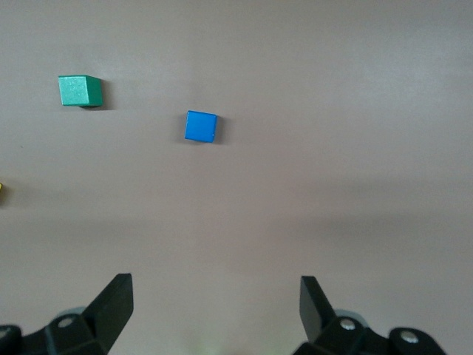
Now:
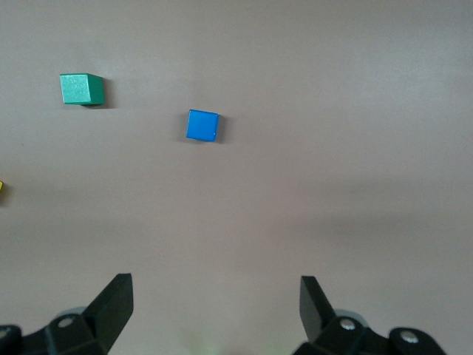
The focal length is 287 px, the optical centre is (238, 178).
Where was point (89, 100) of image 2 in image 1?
[87, 101]
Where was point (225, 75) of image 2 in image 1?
[224, 76]
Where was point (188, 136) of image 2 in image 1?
[186, 137]
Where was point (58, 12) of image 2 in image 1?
[57, 15]
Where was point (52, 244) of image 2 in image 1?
[51, 245]
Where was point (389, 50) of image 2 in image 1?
[387, 50]
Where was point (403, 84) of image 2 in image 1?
[401, 84]
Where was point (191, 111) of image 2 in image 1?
[189, 112]
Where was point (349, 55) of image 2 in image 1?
[347, 55]
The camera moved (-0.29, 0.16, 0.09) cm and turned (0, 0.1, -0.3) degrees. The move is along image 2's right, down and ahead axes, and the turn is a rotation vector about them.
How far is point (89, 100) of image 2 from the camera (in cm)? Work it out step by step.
Same point in image 1: (87, 101)
Lens distortion: small
Corrected for the turn = (87, 101) rotated by (0, -0.1, 0.3) degrees = (87, 100)
Disparity in x = 87 - 89 = -2 px, too small to triangulate
Estimated depth ≈ 49.1 cm
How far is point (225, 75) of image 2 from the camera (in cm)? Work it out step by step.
Same point in image 1: (224, 76)
Lens distortion: small
Corrected for the turn = (224, 76) rotated by (0, -0.1, 0.3) degrees = (224, 76)
Disparity in x = 224 - 225 = -1 px, too small to triangulate
Estimated depth ≈ 52.7 cm
